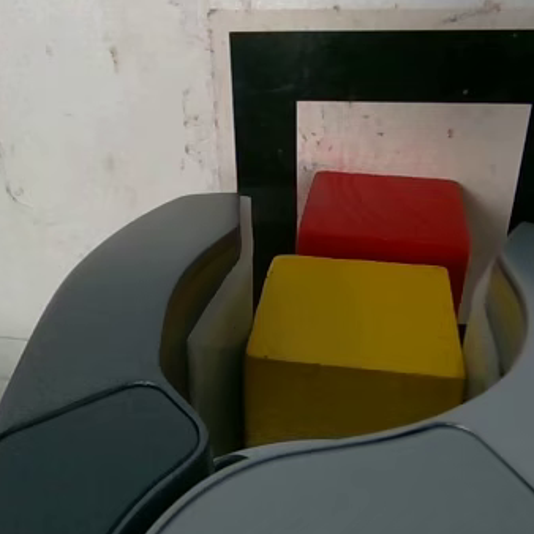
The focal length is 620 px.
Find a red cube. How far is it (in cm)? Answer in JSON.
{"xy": [381, 218], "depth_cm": 15.0}
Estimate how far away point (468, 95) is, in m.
0.160
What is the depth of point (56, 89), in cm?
18.3
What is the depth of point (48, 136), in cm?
19.1
